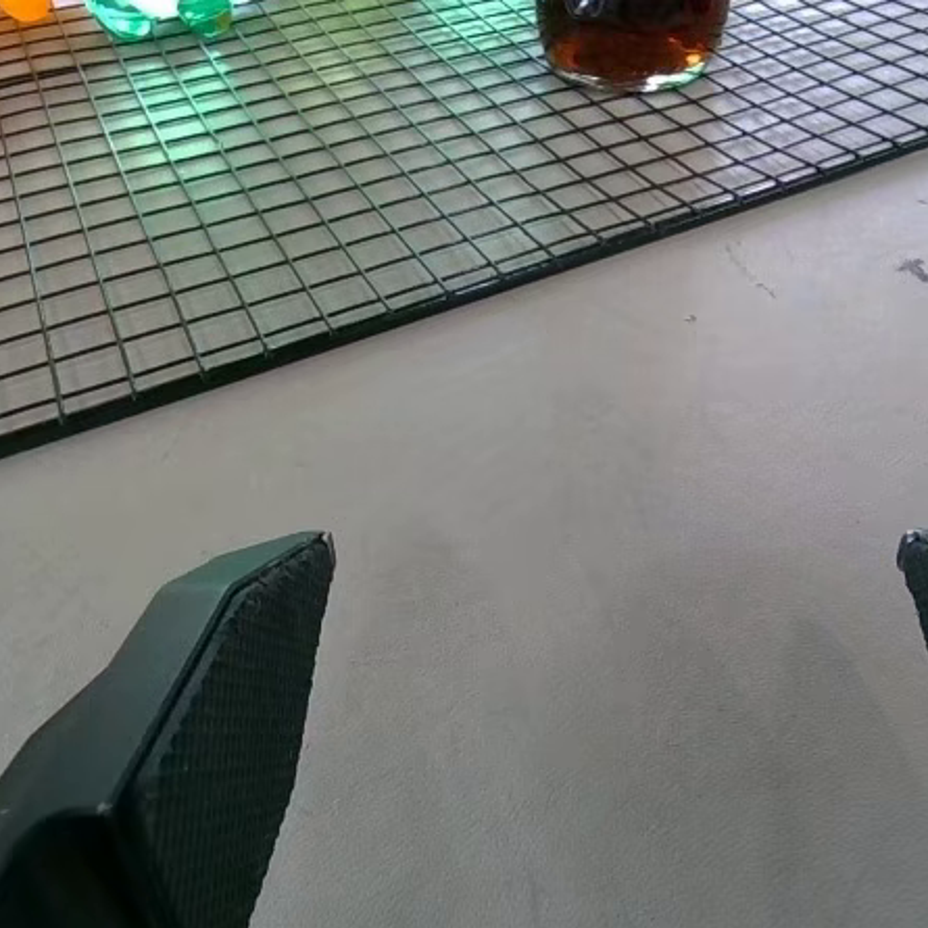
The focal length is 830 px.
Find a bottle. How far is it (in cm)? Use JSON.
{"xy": [603, 42], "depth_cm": 23.0}
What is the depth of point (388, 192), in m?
0.196
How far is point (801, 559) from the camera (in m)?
0.128
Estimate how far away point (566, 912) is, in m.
0.094
